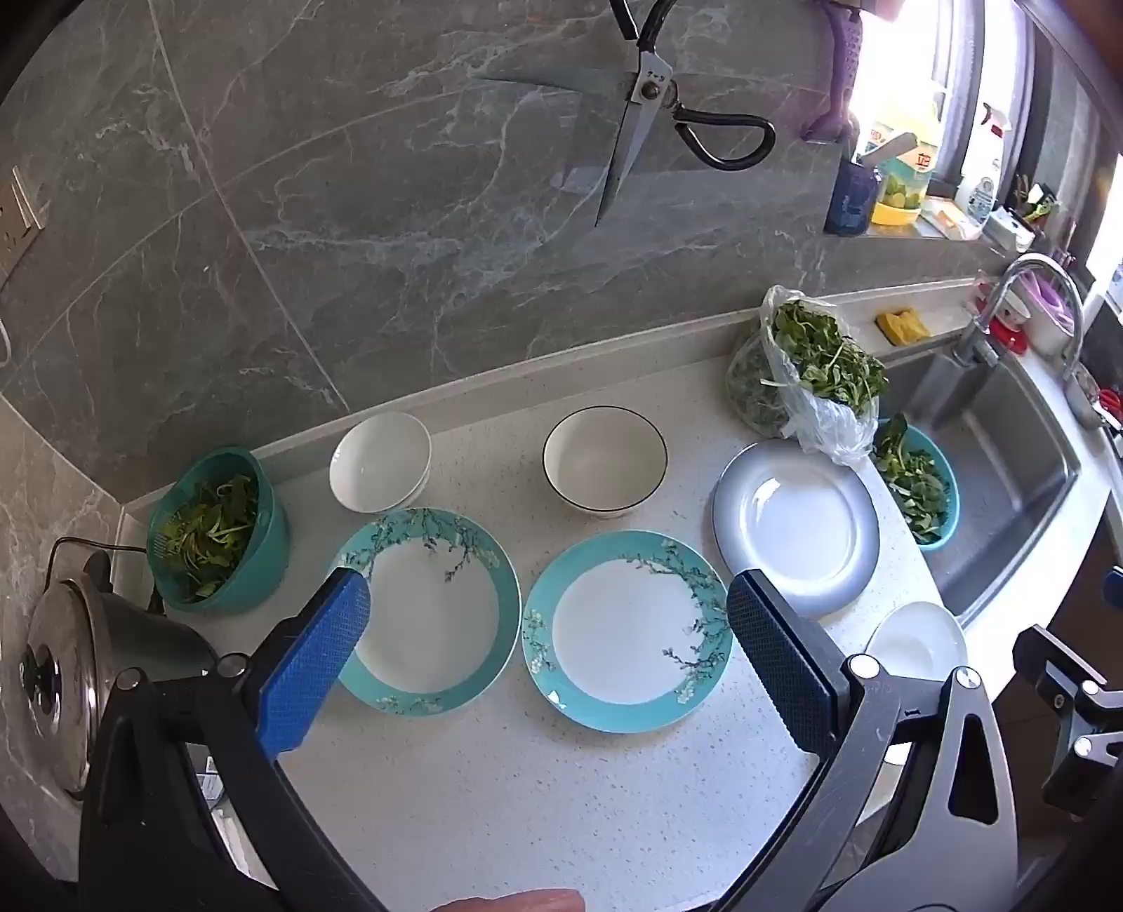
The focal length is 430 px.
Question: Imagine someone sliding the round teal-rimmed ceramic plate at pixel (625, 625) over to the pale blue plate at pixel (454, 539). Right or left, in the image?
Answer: Left.

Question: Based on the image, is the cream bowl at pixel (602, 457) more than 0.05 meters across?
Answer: Yes.

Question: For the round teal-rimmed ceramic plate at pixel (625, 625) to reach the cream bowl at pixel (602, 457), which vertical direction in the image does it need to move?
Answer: Up.

